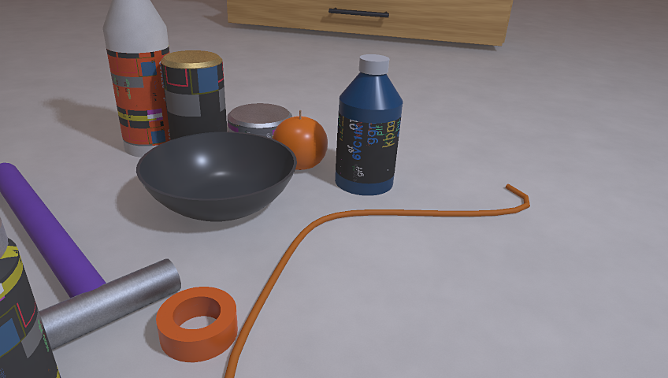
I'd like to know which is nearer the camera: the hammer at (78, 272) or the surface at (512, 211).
The hammer at (78, 272).

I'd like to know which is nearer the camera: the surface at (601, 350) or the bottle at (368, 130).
The surface at (601, 350).

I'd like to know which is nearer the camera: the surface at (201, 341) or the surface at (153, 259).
The surface at (201, 341).

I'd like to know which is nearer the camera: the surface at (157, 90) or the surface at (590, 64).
The surface at (157, 90).

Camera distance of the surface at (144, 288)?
Approx. 34.7 cm.

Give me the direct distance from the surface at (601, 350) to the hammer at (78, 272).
Approx. 38.1 cm.

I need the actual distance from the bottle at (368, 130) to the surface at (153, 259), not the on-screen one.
Approx. 23.6 cm.

